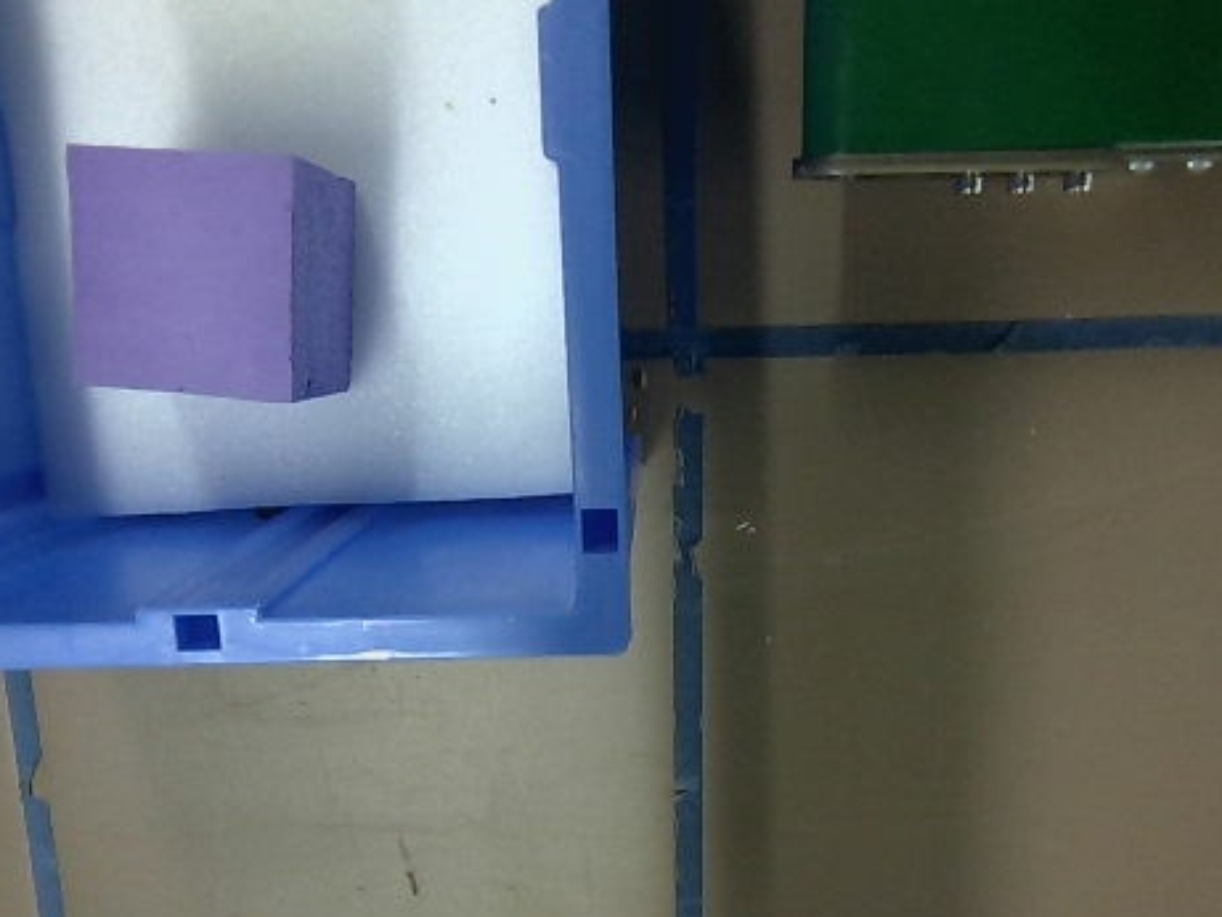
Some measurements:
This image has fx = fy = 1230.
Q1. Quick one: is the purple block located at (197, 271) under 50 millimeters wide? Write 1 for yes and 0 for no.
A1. 0

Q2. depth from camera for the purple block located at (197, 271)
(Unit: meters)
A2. Depth: 0.312 meters.

